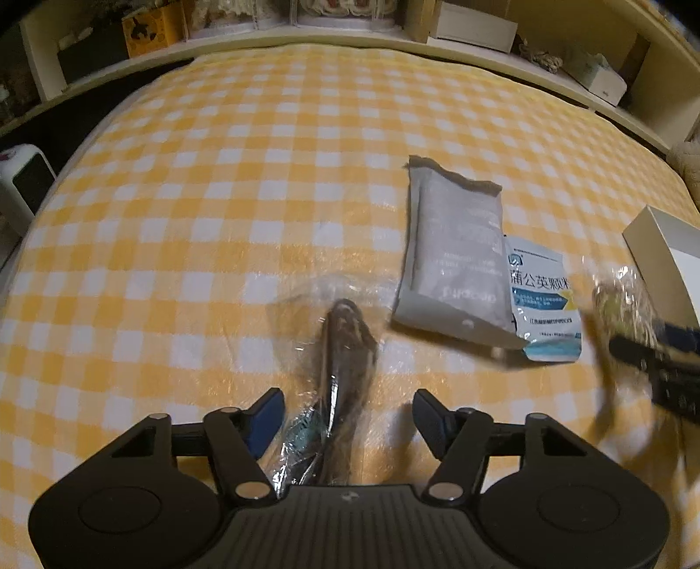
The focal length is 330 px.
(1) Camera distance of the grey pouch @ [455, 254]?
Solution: About 0.20 m
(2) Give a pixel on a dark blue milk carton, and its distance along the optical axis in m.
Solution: I don't see any dark blue milk carton in this image.
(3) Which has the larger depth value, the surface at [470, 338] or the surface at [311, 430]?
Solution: The surface at [470, 338]
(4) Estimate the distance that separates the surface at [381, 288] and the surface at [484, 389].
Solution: About 0.09 m
